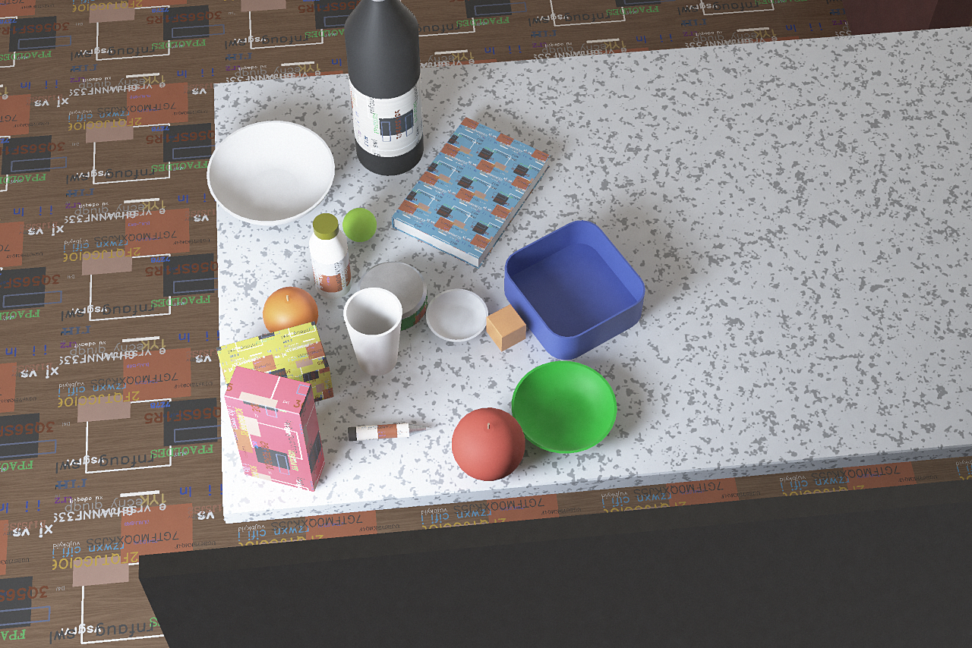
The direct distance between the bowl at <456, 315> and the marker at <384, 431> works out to 0.2 metres.
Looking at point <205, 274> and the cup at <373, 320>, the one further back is point <205, 274>.
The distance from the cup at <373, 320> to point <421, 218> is 0.2 metres.
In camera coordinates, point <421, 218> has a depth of 2.1 metres.
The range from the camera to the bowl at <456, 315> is 2.0 metres.
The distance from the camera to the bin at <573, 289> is 2.0 metres.
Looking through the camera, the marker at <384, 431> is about 1.9 metres away.
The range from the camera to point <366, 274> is 2.0 metres.
